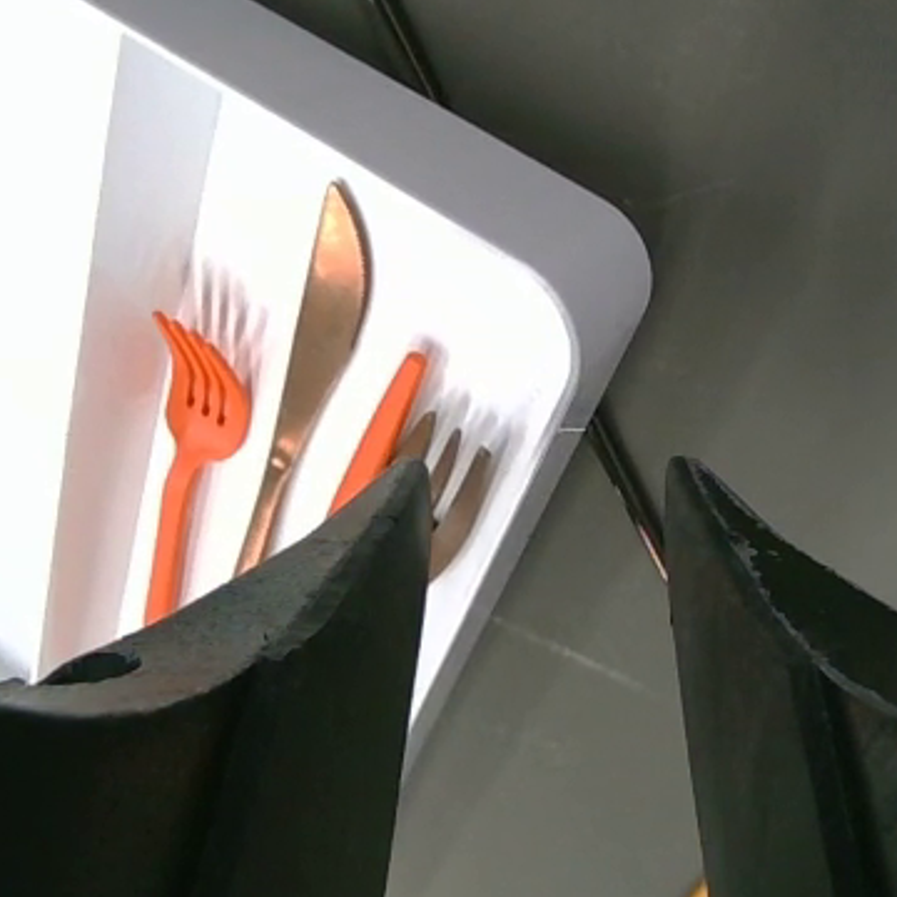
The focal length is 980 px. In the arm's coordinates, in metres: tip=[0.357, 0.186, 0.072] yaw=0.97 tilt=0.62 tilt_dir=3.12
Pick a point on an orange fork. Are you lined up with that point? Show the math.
Orange fork: at (208, 399)
Spot straight below the gripper: (629, 378)
Offset right in the picture ≈ -0.109 m
Offset up in the picture ≈ -0.027 m
Picture right, in the arm's axes = (cos(yaw), sin(yaw)) = (cos(0.97), sin(0.97)) = (0.565, 0.825)
Picture up, in the arm's axes = (-sin(yaw), cos(yaw)) = (-0.825, 0.565)
Move = offset right × picture right + offset up × picture up = -0.109 × (0.565, 0.825) + (-0.027) × (-0.825, 0.565) = (-0.039, -0.105) m
New position = tip + move = (0.357, 0.186) + (-0.039, -0.105) = (0.318, 0.081) m
Distance to move = √((-0.039)² + (-0.105)²) = 0.112 m
Lined up (within 0.02 m)? 0.112 ≥ 0.02, so no
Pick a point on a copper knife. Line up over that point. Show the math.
Copper knife: at (335, 287)
Spot straight below the gripper: (629, 378)
Offset right in the picture ≈ -0.069 m
Offset up in the picture ≈ 0.007 m
Picture right, in the arm's axes = (cos(yaw), sin(yaw)) = (cos(0.97), sin(0.97)) = (0.565, 0.825)
Picture up, in the arm's axes = (-sin(yaw), cos(yaw)) = (-0.825, 0.565)
Move = offset right × picture right + offset up × picture up = -0.069 × (0.565, 0.825) + 0.007 × (-0.825, 0.565) = (-0.045, -0.053) m
New position = tip + move = (0.357, 0.186) + (-0.045, -0.053) = (0.312, 0.133) m
Distance to move = √((-0.045)² + (-0.053)²) = 0.070 m
Lined up to begin with (within 0.02 m)? 0.070 ≥ 0.02, so no
